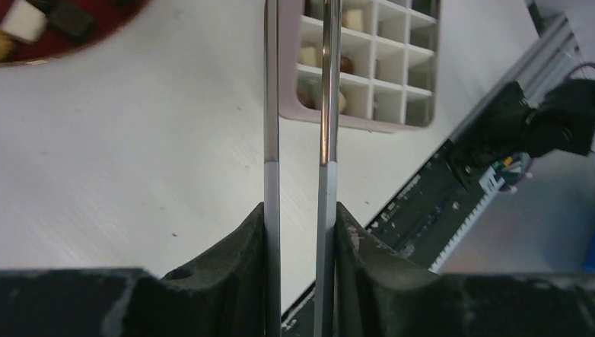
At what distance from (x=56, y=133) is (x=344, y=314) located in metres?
0.290

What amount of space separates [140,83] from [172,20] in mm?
67

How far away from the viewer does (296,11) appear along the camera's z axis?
304mm

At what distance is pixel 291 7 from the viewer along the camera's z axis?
306 mm

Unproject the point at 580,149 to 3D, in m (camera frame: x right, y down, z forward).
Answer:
(0.331, -0.022, 0.374)

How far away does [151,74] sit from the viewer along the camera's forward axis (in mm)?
301

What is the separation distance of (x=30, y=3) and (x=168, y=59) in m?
0.102

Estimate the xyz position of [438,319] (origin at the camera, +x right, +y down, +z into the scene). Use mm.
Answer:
(15, 16, 35)

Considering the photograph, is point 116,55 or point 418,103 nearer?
point 116,55

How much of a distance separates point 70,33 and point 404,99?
31.6cm

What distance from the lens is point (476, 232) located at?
1.607 feet

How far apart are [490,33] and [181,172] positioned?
0.498 meters

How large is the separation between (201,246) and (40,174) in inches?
5.71

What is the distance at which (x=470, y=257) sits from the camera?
0.485 metres

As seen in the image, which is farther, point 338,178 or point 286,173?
point 338,178

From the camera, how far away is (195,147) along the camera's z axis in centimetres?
31.9

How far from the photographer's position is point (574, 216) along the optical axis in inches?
23.82

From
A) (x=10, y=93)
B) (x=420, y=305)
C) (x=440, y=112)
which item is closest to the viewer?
(x=420, y=305)

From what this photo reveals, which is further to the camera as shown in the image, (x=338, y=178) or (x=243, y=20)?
(x=338, y=178)

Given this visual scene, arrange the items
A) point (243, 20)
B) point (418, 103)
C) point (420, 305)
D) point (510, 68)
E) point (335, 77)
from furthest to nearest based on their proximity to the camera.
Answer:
point (510, 68)
point (418, 103)
point (243, 20)
point (335, 77)
point (420, 305)

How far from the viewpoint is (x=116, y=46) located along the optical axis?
28.9 cm

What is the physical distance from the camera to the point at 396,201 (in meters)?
0.424

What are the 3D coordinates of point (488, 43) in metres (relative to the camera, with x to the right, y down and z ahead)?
(0.297, -0.194, 0.498)
